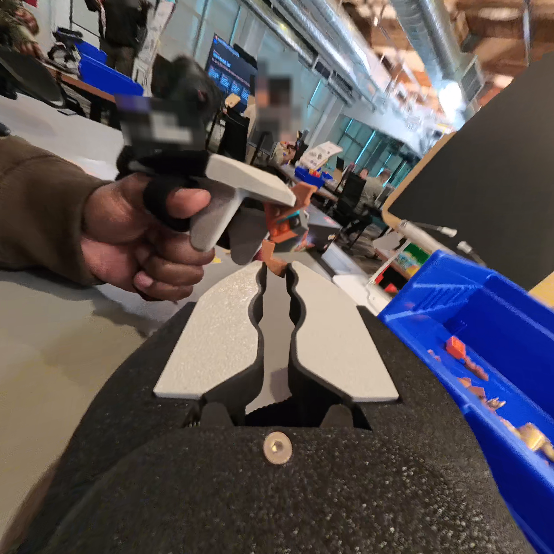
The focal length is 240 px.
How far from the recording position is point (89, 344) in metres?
0.18

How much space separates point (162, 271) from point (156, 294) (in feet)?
0.07

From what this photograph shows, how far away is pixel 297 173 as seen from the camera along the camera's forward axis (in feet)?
8.35

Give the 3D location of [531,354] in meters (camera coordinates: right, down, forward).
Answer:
(0.320, 0.097, 0.302)

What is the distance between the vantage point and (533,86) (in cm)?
46.8

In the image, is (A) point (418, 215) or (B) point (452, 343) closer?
(B) point (452, 343)

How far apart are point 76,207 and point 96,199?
1.8cm

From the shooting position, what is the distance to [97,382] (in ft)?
0.55

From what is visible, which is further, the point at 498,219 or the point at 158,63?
the point at 498,219

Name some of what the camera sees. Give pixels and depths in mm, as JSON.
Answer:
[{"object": "dark board", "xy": [488, 178], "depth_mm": 456}, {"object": "blue bin", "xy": [488, 350], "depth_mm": 331}, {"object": "assembly", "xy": [287, 226], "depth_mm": 151}]

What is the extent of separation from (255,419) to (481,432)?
0.14 meters

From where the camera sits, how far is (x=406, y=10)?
2.61 meters

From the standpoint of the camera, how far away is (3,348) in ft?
0.52

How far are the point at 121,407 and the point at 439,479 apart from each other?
7.1 centimetres

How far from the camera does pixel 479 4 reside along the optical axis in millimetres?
2672

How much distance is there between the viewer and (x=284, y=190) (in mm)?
140

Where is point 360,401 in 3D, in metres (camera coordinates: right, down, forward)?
(0.022, 0.032, 0.063)

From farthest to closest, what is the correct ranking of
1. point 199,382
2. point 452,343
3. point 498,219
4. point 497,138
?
point 497,138
point 498,219
point 452,343
point 199,382
